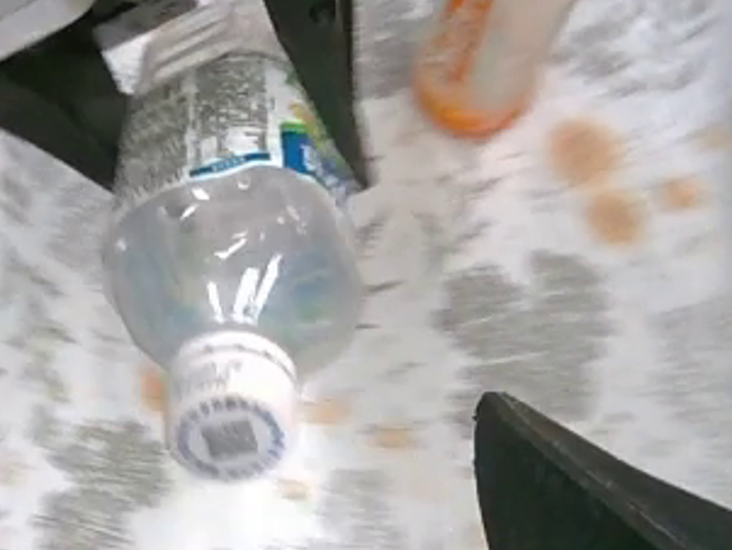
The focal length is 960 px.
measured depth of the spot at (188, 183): 9 inches.
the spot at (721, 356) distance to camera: 20 inches.
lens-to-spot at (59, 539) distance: 17 inches.
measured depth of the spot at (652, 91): 22 inches.
